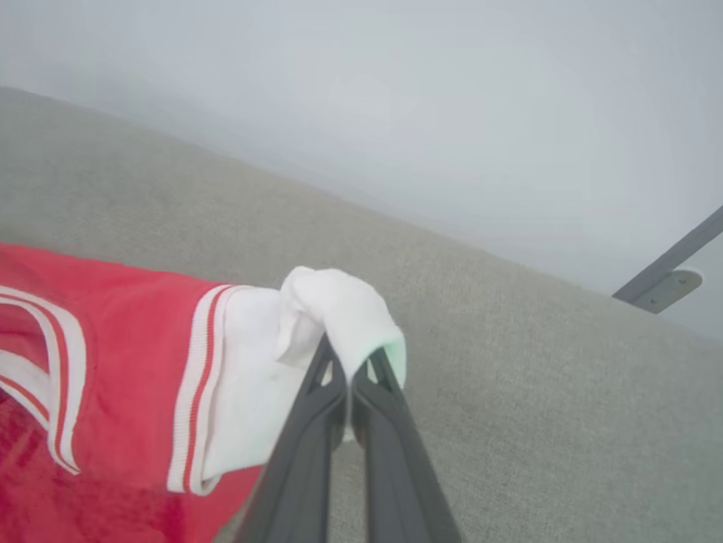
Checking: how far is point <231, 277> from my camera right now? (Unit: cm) 31.5 cm, roughly.
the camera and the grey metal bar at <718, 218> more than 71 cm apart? nope
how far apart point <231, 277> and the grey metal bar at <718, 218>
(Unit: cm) Straight line: 54.4 cm.
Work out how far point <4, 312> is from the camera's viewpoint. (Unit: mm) Roughly 196 mm from the viewpoint.
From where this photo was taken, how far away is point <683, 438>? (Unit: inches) 11.6 in, roughly.
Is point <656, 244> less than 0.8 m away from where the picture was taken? yep
